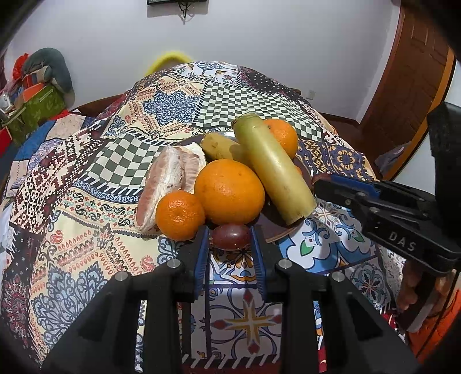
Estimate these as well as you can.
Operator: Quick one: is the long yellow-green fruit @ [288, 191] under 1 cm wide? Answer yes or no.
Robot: No
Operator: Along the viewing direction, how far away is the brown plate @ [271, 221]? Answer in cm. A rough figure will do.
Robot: 16 cm or so.
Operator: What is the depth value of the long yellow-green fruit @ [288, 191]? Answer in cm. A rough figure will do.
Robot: Maybe 14 cm.
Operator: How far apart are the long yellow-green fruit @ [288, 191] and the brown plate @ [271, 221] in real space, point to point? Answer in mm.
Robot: roughly 40 mm
